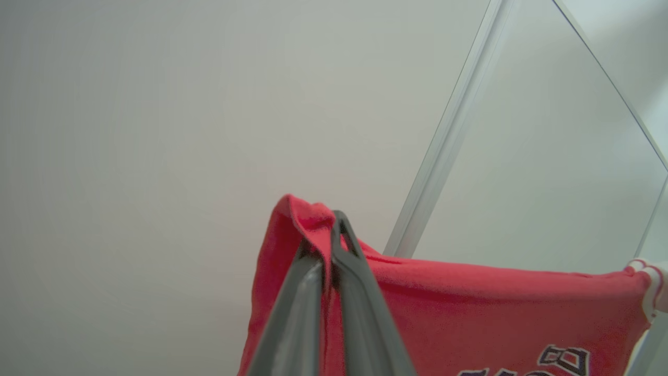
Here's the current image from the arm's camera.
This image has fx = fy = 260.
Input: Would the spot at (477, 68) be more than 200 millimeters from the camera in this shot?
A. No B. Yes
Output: B
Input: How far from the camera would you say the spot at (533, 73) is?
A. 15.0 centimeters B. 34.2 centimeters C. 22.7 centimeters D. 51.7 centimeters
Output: D
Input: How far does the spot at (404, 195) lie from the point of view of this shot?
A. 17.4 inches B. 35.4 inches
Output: A
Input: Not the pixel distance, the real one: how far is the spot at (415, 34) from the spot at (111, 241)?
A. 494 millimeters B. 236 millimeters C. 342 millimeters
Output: A
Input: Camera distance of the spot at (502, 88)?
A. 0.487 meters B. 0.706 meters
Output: A
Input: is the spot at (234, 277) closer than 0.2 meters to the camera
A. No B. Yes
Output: A
